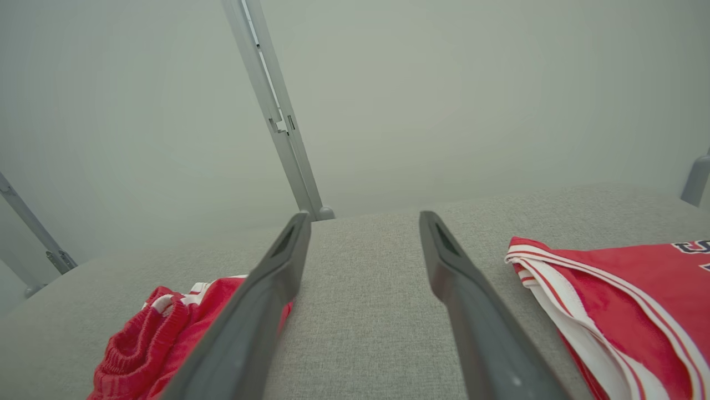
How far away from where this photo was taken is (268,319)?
2.82 inches

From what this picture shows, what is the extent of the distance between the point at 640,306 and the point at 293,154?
67.2 centimetres

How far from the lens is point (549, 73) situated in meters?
0.558

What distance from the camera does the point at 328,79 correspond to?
2.029 feet

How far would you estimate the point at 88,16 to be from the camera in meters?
0.605

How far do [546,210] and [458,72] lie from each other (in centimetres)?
36.4

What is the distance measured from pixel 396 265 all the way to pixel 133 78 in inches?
31.31

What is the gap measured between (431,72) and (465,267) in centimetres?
59.9

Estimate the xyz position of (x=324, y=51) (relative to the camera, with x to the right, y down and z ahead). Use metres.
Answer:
(-0.066, -0.321, 0.592)

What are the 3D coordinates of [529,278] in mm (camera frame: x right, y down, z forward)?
(149, 67, 230)

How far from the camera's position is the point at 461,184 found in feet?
2.278

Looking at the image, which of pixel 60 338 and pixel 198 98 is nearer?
pixel 60 338

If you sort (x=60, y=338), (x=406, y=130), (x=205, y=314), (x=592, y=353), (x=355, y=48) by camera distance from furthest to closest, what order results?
(x=406, y=130) → (x=355, y=48) → (x=60, y=338) → (x=205, y=314) → (x=592, y=353)

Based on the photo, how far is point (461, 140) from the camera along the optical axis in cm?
64.5

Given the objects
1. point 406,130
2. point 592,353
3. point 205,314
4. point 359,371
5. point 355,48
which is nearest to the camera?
point 592,353

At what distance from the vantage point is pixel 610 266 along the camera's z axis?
219 mm

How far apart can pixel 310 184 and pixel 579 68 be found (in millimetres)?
664

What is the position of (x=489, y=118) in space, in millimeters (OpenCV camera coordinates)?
(305, -182, 613)

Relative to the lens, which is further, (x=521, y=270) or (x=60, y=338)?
(x=60, y=338)

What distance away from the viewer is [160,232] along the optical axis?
0.891 m

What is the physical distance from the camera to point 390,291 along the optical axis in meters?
0.280

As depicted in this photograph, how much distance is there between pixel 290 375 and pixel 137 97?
0.800 metres

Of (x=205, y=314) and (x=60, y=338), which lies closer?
(x=205, y=314)
